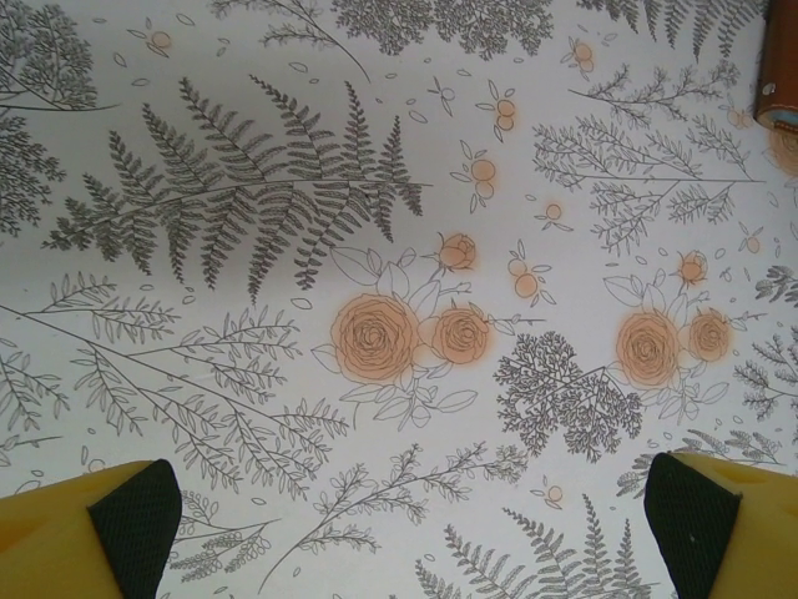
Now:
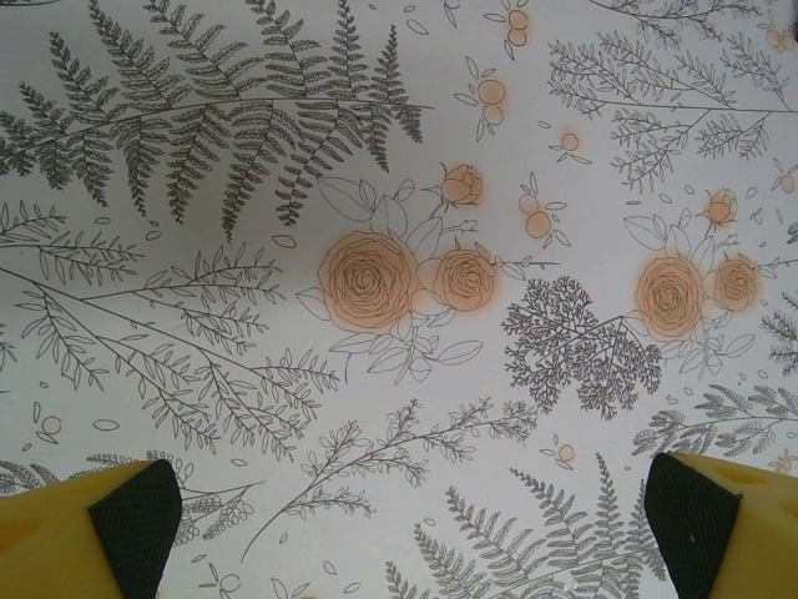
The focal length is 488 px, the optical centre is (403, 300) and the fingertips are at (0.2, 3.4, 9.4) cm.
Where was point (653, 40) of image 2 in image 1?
[626, 122]
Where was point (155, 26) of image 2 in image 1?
[196, 123]
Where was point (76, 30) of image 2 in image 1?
[131, 128]
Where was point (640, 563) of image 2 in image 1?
out of view
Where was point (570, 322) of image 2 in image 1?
[556, 373]
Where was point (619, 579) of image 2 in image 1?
out of view
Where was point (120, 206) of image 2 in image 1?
[161, 275]
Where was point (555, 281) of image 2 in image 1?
[542, 336]
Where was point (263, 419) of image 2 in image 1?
[281, 462]
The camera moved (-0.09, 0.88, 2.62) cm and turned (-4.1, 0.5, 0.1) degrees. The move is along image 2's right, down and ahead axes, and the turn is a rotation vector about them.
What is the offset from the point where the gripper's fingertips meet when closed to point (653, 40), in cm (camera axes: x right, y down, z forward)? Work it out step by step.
In image 1: (626, 122)
Lens distortion: small
Corrected for the turn = (626, 122) rotated by (4.1, -0.5, -0.1) degrees = (627, 82)
Disparity in y = 82 − 40 = 42 px
Pixels from centre = 82 − 300 = -218 px
Depth = (focal length × move down − pixels from centre × move ahead) ÷ disparity = (488 × 0.88 − (-218) × 2.62) ÷ 42 = (429.44 − (-571.16)) ÷ 42 = 1000.6 ÷ 42 = 23.8 cm
Right of the camera ≈ 12.4 cm
Down from the camera ≈ -12.9 cm
From the fingertips = (right, down, depth) − fingertips = (12.4, -12.9, 23.8) − (0.2, 3.4, 9.4) = (12.2, -16.3, 14.4) cm
If I closed now, would that point be between the fingertips? no
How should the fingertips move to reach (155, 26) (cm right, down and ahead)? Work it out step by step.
In image 1: (196, 123)
Lens distortion: small
Corrected for the turn = (196, 123) rotated by (4.1, -0.5, -0.1) degrees = (184, 82)
Disparity in y = 82 − 26 = 56 px
Pixels from centre = 82 − 300 = -218 px
Depth = (focal length × move down − pixels from centre × move ahead) ÷ disparity = (488 × 0.88 − (-218) × 2.62) ÷ 56 = (429.44 − (-571.16)) ÷ 56 = 1000.6 ÷ 56 = 17.9 cm
Right of the camera ≈ -9.2 cm
Down from the camera ≈ -10.2 cm
From the fingertips = (right, down, depth) − fingertips = (-9.2, -10.2, 17.9) − (0.2, 3.4, 9.4) = (-9.4, -13.6, 8.5) cm
If I closed now, would that point be between the fingertips? no
